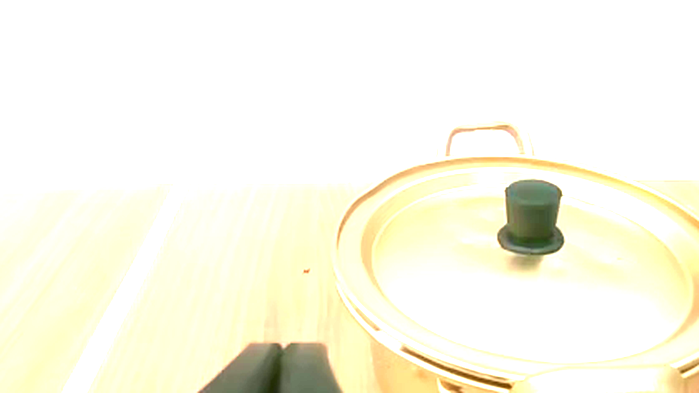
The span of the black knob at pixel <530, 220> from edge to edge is 2.1 centimeters.
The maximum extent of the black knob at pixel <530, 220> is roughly 3.2 centimeters.
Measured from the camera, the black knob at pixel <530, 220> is 26.6 centimeters away.
